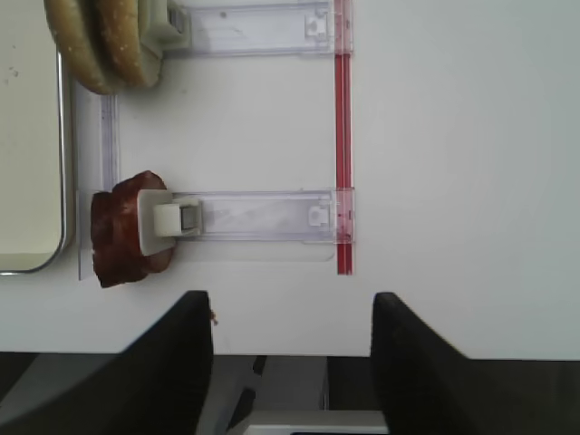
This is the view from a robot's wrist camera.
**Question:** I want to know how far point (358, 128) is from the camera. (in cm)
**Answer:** 30.2 cm

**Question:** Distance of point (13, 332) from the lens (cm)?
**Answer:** 31.8 cm

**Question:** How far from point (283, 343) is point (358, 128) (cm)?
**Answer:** 15.8 cm

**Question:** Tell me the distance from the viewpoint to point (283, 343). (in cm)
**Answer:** 30.8 cm

